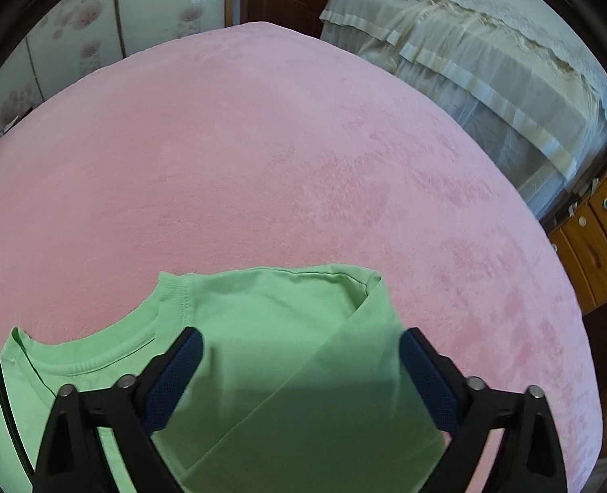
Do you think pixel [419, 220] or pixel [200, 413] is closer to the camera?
pixel [200, 413]

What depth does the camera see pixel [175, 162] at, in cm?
20.0 cm

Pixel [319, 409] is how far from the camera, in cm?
10.5 cm

